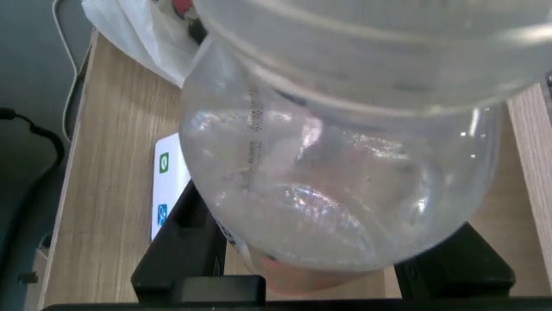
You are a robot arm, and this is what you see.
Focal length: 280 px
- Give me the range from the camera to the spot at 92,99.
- Somewhere near 23.9 cm.
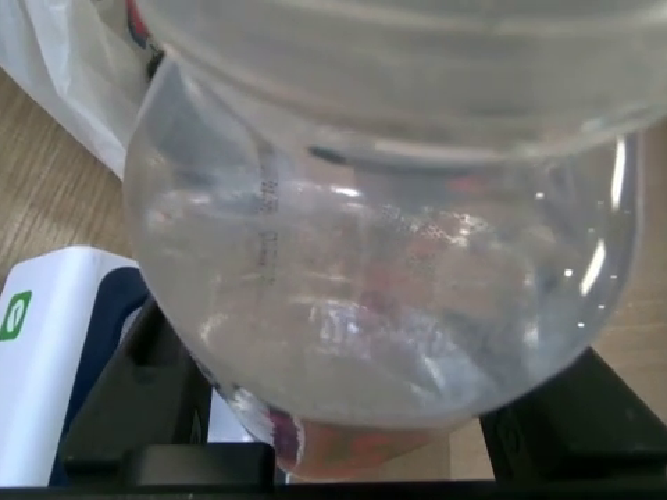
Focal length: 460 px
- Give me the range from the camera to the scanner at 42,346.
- Somewhere near 13.3 cm.
